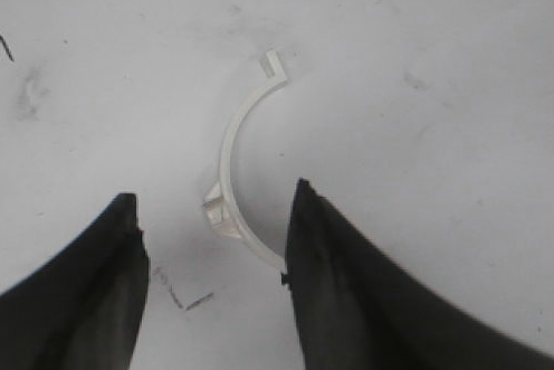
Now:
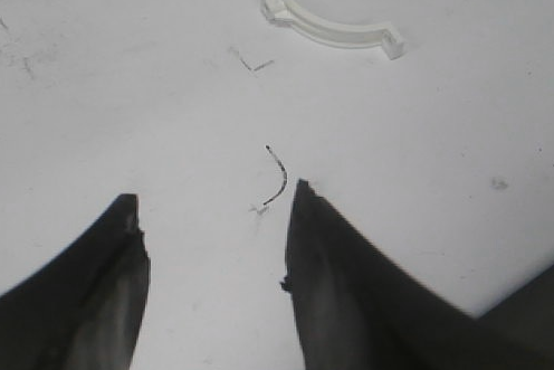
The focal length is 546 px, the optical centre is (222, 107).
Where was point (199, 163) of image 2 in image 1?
out of view
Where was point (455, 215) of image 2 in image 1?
out of view
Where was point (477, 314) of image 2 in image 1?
out of view
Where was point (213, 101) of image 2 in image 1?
hidden
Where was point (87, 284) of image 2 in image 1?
on the gripper
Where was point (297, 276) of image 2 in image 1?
on the gripper
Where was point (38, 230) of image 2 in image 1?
out of view
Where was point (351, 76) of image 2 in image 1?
hidden
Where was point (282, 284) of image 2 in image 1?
out of view
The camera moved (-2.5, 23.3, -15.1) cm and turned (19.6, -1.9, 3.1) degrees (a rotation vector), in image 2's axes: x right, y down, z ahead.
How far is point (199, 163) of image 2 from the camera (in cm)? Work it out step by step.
Match in image 1: out of view, so can't triangulate
Estimated depth ≈ 35.9 cm
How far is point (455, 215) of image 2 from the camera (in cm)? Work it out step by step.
Match in image 1: out of view, so can't triangulate
Estimated depth ≈ 33.8 cm
